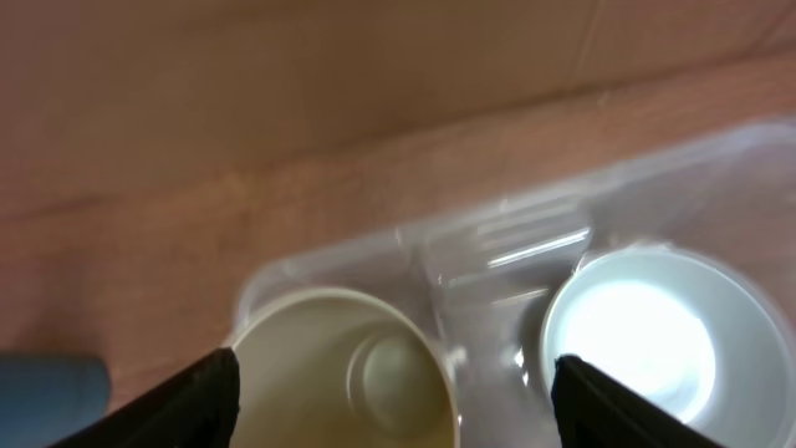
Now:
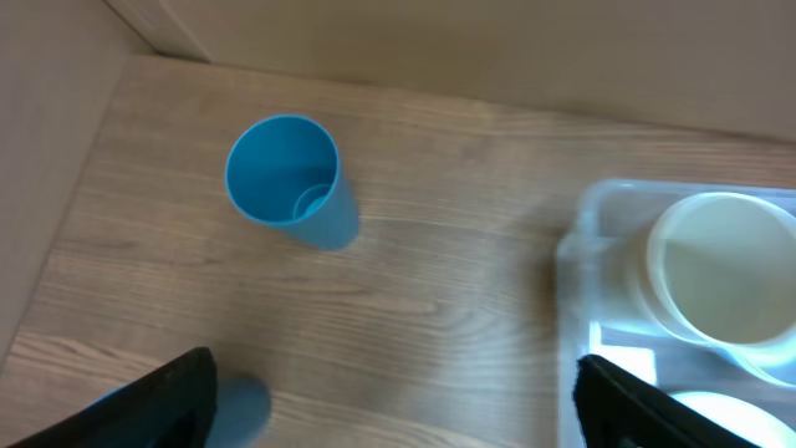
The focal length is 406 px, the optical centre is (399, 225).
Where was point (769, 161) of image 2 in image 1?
[600, 117]
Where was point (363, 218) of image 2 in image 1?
[112, 376]
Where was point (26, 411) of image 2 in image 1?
out of view
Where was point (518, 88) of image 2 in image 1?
[245, 144]
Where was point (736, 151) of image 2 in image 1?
[556, 118]
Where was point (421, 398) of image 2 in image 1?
out of view
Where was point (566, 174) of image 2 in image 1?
[348, 228]
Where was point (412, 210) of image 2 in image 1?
[168, 345]
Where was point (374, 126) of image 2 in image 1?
[113, 247]
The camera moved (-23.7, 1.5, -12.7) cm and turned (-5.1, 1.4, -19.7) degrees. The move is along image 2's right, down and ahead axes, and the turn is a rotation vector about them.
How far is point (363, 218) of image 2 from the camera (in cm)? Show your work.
Same point in image 1: (112, 376)
Lens distortion: small
Without the rotation = (112, 376) rotated by (5.1, -1.4, 19.7) degrees = (74, 233)
Shift in x = 74 - 363 = -289 px
Pixels from centre = 74 - 399 = -325 px
Depth = (focal length × move right - pixels from centre × move ahead) / shift = (406 × (-23.7) - (-325) × (-12.7)) / (-289) = (-9622.2 - 4127.5) / (-289) = -13749.7 / (-289) = 47.6 cm
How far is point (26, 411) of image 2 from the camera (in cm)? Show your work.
Same point in image 1: out of view, so can't triangulate
Depth by eye ≈ 44.0 cm
